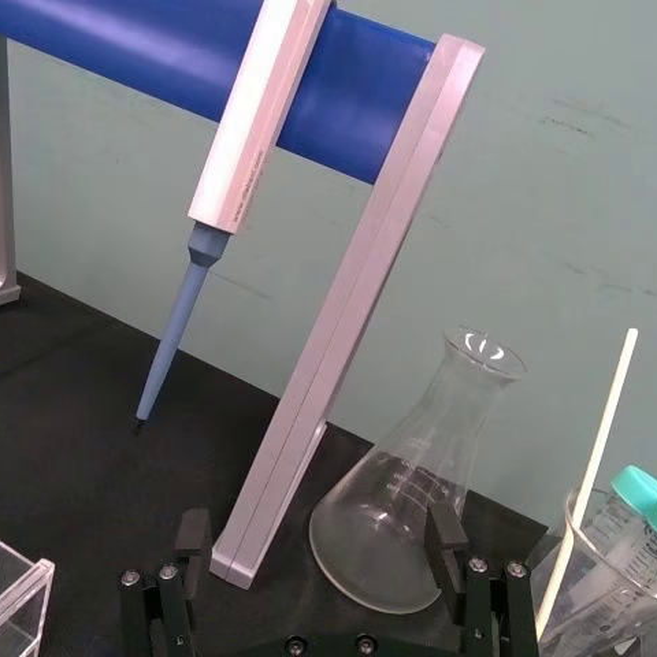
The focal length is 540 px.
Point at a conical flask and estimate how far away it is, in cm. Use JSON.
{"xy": [370, 520], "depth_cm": 27.6}
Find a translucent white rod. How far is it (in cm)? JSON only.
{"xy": [596, 459], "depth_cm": 28.3}
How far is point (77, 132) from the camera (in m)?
0.731
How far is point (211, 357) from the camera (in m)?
0.773
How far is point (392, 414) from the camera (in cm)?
70.1
